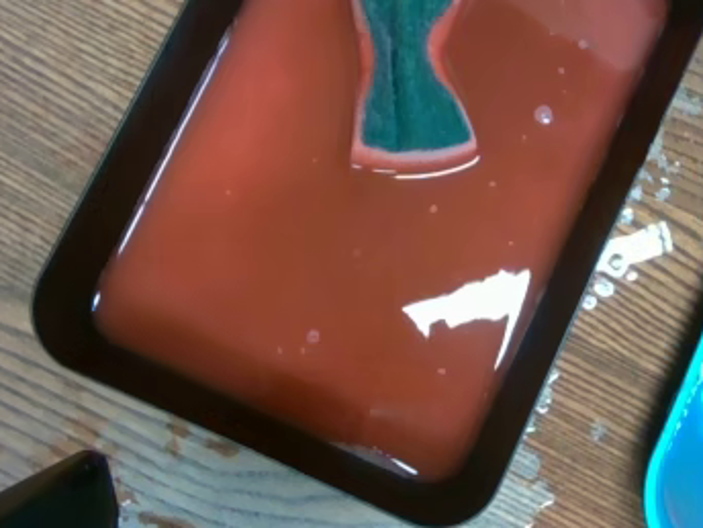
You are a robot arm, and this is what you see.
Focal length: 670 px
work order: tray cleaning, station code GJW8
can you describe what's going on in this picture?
a dark tray filled with reddish-brown liquid sits on a wood-grain surface, with a green-topped sponge in it near the top of the view. there are wet spots and droplets on the surface around the tray, and part of something bright blue shows at the right edge.
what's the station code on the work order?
it's GJW8
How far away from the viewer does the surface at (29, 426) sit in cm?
~29.3 cm
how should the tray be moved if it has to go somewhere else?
slowly and level, to avoid spilling
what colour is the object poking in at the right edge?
it's bright blue.
